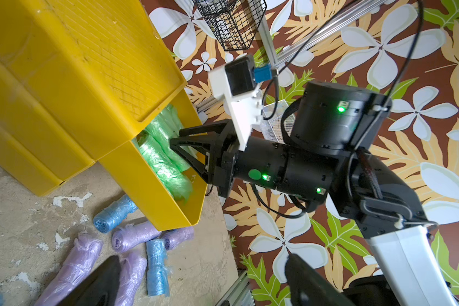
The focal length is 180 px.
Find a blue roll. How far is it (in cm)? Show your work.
Position in the image: (112, 215)
Edge pixels: (107, 206), (120, 222)
Size in the image = sqrt((120 - 107)**2 + (222 - 206)**2) = 21 px
True size ~ 3.6 cm
Distance from the camera = focal length * true size / size in the image = 180 * 3.6 / 21 = 30.9 cm
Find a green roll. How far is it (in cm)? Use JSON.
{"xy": [179, 186], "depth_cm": 26.7}
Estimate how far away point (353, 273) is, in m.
0.588
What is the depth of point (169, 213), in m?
0.229
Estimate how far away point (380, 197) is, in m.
0.181
